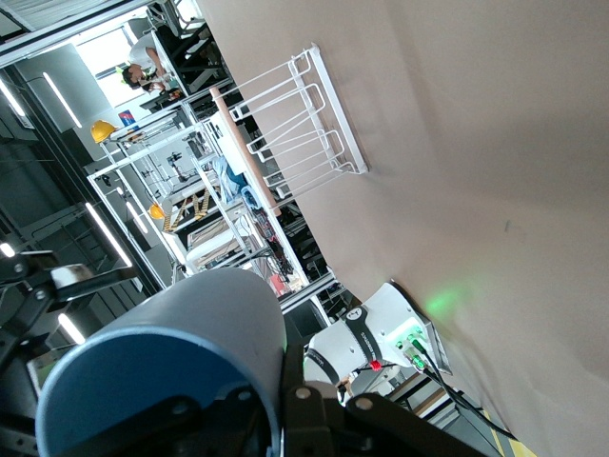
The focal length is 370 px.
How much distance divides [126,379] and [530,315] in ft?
1.541

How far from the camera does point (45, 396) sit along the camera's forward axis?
0.113 m

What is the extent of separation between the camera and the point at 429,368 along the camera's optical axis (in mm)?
841

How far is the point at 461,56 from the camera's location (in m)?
0.341

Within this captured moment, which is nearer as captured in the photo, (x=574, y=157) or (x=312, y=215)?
(x=574, y=157)

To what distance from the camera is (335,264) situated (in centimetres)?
142.9

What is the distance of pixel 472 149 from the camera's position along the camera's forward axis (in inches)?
15.54

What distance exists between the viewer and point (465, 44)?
0.329 m

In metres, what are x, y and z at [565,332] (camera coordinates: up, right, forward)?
(-0.116, 0.292, 0.412)

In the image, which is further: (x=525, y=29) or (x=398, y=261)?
(x=398, y=261)

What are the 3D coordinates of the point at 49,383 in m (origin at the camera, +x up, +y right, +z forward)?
(-0.048, -0.080, 0.113)

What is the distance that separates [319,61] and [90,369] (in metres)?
0.588

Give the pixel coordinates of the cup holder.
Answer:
(285, 124)

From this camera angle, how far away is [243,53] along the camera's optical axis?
104.4cm

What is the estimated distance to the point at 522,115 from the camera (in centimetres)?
31.4

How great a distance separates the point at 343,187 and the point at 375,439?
2.533 ft

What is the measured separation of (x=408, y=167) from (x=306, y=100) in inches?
12.20

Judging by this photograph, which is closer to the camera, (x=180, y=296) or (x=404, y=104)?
(x=180, y=296)
